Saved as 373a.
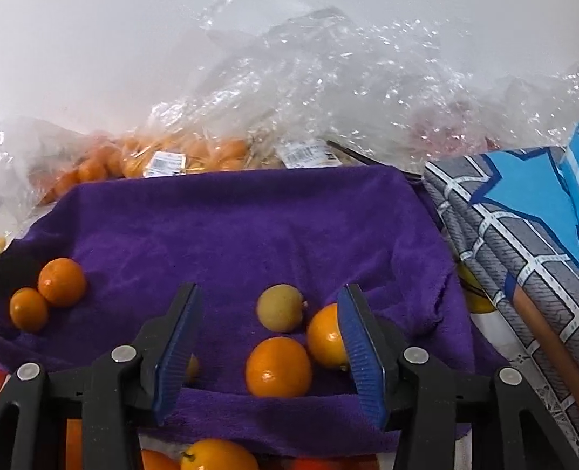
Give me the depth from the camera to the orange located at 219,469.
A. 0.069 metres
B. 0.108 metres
B
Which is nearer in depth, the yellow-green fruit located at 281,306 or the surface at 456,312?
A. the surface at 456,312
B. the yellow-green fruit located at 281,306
A
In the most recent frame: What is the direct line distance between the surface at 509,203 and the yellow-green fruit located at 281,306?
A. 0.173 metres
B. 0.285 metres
A
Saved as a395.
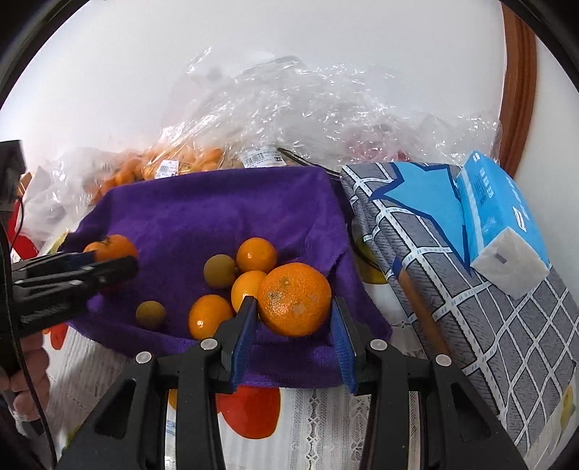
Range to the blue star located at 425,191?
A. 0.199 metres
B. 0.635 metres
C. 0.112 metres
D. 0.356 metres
A
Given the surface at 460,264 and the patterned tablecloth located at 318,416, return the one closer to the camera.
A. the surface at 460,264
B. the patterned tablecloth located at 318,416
B
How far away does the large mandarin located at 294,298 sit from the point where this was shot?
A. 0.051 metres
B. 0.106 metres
B
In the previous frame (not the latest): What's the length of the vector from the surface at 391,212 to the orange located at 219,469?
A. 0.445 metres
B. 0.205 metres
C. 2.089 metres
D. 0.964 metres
B
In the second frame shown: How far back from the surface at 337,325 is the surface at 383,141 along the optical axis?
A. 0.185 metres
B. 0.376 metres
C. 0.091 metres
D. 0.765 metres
A
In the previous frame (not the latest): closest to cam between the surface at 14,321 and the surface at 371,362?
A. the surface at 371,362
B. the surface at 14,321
A
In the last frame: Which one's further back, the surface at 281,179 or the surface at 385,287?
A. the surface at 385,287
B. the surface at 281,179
B
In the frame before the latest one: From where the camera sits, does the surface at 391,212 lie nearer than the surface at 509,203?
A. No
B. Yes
A
